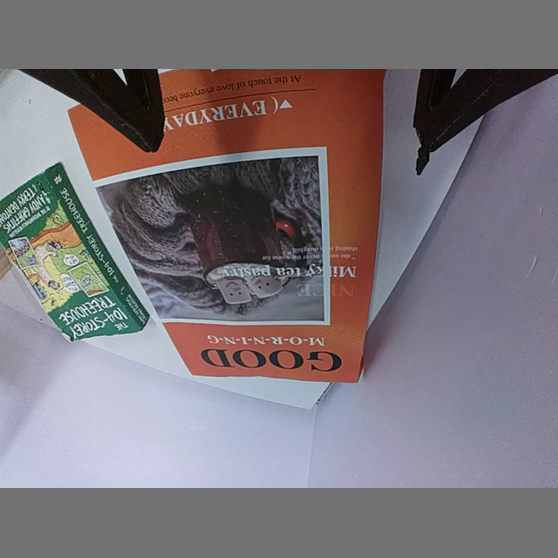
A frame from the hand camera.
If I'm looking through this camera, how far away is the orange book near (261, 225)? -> 0.171 meters.
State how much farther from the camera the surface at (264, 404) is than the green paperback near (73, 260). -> 0.188 meters.
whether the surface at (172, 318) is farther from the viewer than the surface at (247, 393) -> No.
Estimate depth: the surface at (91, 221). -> 0.234 meters.
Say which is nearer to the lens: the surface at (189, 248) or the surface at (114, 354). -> The surface at (189, 248).
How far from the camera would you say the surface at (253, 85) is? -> 0.116 meters.
